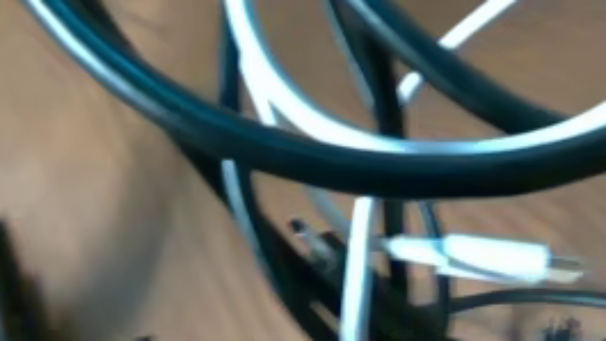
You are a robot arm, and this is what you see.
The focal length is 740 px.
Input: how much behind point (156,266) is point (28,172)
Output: 17.9 centimeters
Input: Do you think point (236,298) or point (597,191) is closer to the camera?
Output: Point (597,191)
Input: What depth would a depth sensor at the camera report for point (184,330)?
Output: 37.2 centimeters
